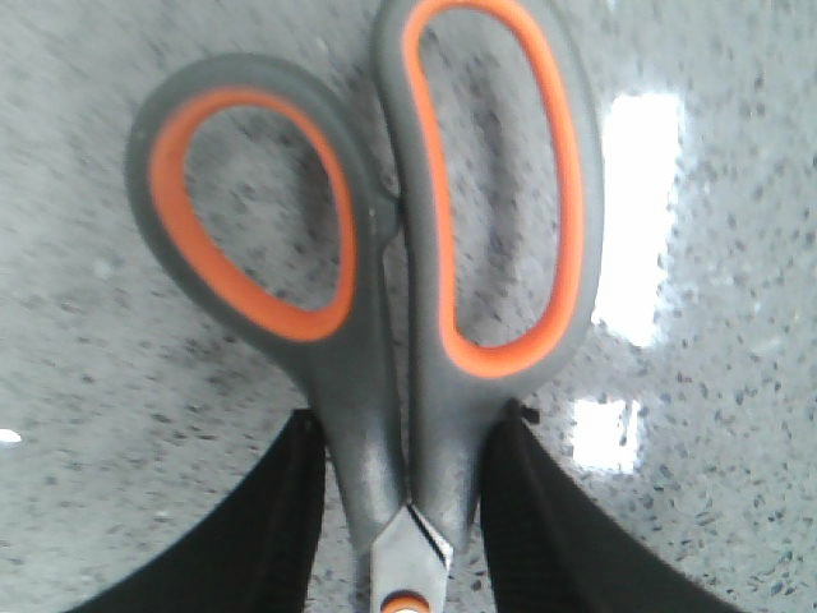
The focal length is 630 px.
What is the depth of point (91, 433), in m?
0.173
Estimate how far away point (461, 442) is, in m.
0.105
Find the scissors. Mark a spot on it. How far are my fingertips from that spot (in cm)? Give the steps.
Where the fingertips would meet: pixel (407, 460), depth ~ 11.6 cm
Scissors: pixel (410, 510), depth ~ 10.8 cm
Forward = object depth - fingertip depth = 10.8 - 11.6 = -0.8 cm
Right of the fingertips ~ 0.1 cm
Down from the fingertips ~ 0.6 cm
Total distance = sqrt(forward**2 + right**2 + down**2) = sqrt((-0.8)**2 + 0.1**2 + 0.6**2) = 1.0 cm
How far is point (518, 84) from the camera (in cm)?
15.0
